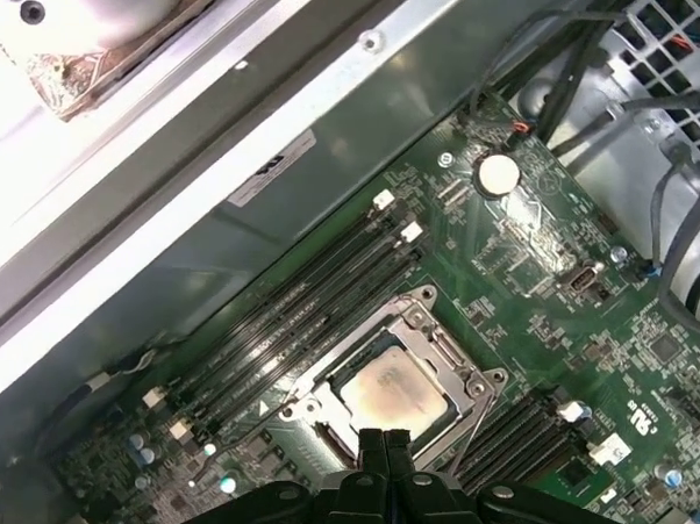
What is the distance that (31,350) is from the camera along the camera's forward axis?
3.55 inches

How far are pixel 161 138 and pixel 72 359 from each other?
0.101m

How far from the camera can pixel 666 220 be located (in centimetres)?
24.6

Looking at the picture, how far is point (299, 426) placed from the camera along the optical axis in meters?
0.234

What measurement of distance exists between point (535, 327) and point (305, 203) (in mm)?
133

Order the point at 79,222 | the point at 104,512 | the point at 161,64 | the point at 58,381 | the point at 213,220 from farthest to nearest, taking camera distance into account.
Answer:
the point at 161,64 → the point at 104,512 → the point at 58,381 → the point at 213,220 → the point at 79,222

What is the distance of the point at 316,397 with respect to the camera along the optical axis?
0.747 feet

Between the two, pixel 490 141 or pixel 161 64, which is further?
pixel 161 64

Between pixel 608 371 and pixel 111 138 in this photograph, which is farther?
pixel 111 138

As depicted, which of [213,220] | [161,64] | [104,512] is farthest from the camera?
[161,64]

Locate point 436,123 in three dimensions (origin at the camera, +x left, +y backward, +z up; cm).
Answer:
(-4.5, -24.1, 7.2)

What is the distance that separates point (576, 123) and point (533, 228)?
0.069 m

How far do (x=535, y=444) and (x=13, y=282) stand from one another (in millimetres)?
226

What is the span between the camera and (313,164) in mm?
155

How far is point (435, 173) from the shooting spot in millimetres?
238

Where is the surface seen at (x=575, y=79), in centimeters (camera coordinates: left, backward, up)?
(-12.0, -24.4, 9.7)

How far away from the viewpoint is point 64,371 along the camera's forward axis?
0.510ft

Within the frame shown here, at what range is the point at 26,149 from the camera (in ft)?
0.892

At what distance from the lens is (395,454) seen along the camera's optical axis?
128 millimetres

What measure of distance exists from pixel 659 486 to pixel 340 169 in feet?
0.731

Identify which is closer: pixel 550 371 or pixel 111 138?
pixel 550 371

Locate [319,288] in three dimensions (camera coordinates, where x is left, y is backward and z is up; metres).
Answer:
(0.016, -0.236, -0.014)

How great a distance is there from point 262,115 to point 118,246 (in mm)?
38
